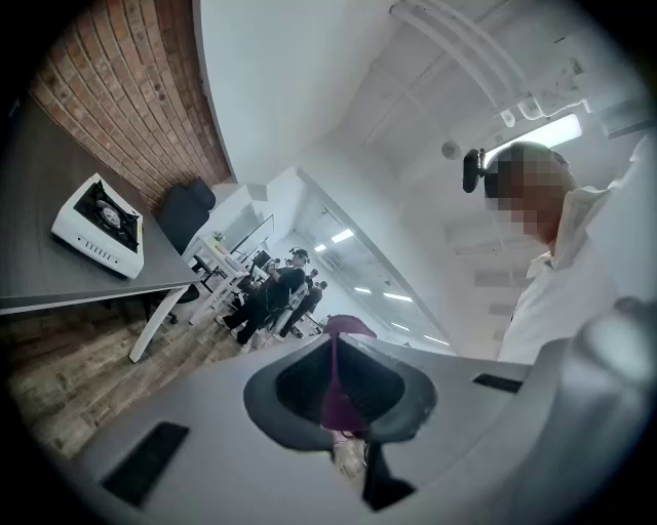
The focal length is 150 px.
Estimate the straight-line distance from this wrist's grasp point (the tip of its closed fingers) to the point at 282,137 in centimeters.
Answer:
181.6

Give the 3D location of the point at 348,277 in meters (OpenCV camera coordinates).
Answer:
(0.632, 0.693, 5.537)

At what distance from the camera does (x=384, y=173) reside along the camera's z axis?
7.100 ft

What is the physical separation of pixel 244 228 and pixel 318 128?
184.3 centimetres

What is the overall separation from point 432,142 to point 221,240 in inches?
110.96

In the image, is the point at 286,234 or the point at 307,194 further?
the point at 286,234

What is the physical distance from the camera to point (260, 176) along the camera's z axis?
1.463 meters

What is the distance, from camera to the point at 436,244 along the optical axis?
2.474 meters

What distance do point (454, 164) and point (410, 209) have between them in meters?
0.944

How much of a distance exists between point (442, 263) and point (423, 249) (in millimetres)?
608

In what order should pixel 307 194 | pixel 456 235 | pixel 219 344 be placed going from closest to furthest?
pixel 219 344 < pixel 456 235 < pixel 307 194

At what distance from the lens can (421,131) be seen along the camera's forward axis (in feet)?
4.770

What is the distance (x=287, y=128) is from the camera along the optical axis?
48.84 inches

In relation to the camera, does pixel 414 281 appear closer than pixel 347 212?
No

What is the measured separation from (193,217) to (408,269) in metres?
2.677

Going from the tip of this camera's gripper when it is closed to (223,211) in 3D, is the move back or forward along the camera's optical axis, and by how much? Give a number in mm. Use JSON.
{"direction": "forward", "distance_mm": 1332}

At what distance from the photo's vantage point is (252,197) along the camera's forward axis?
1.734 metres

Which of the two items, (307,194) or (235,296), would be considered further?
(307,194)

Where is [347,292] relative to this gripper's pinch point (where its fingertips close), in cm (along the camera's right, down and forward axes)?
(58.7, 119.3, 537.9)

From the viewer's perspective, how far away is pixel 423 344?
167.31 inches

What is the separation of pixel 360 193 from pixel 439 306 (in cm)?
244.6

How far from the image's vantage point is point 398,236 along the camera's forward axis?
2.175m

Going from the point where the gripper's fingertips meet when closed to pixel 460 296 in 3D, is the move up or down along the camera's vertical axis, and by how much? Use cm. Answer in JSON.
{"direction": "down", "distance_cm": 77.1}

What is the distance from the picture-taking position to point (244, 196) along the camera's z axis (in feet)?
5.214

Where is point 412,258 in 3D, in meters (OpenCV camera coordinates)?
(1.262, 0.012, 2.261)

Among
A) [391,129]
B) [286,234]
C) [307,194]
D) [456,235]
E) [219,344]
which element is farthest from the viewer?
[286,234]

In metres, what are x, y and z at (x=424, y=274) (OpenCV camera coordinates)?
(1.546, 0.268, 2.344)
